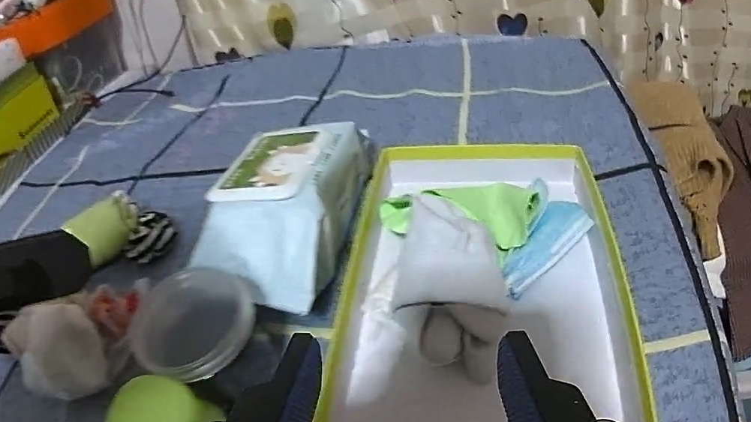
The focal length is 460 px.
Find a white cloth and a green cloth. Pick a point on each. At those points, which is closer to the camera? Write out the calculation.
White cloth: pixel (451, 291), depth ~ 21.5 cm
Green cloth: pixel (509, 211), depth ~ 26.4 cm
Depths: 21.5 < 26.4
Answer: white cloth
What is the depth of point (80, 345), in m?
0.226
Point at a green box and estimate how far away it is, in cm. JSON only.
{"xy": [17, 109], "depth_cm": 56.0}
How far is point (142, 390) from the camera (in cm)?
18.3
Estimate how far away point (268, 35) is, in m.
0.667
